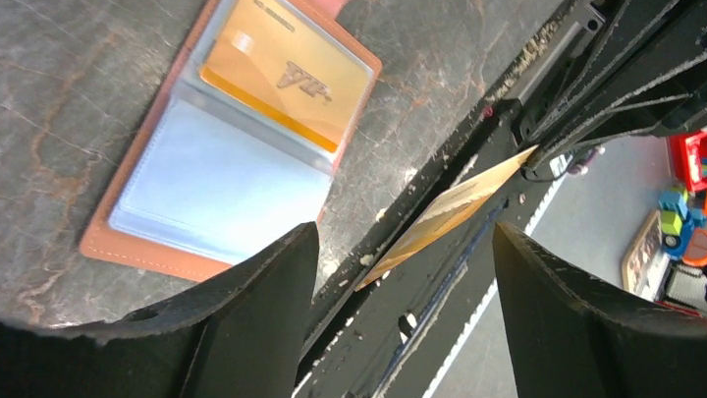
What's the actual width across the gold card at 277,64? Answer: 5.7 cm
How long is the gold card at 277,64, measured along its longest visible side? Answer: 8.5 cm
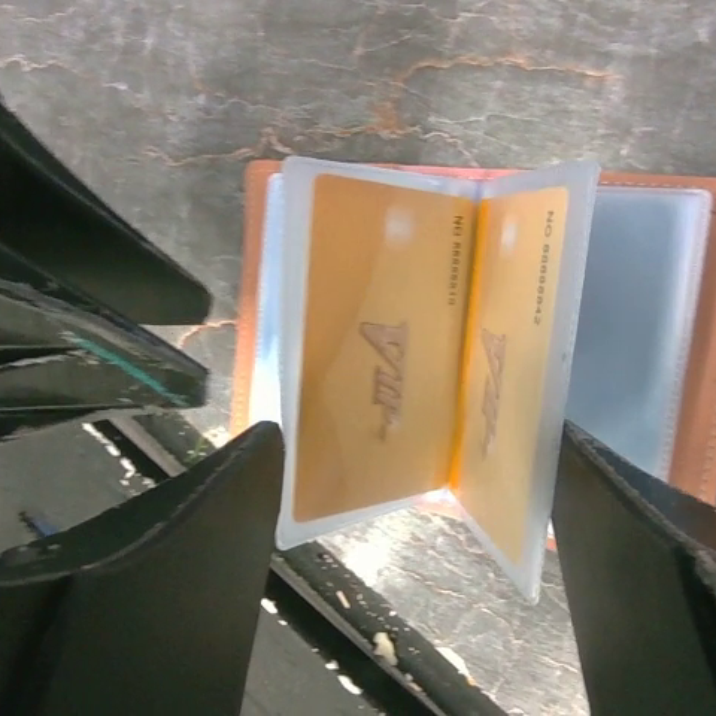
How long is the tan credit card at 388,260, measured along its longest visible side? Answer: 7.9 cm
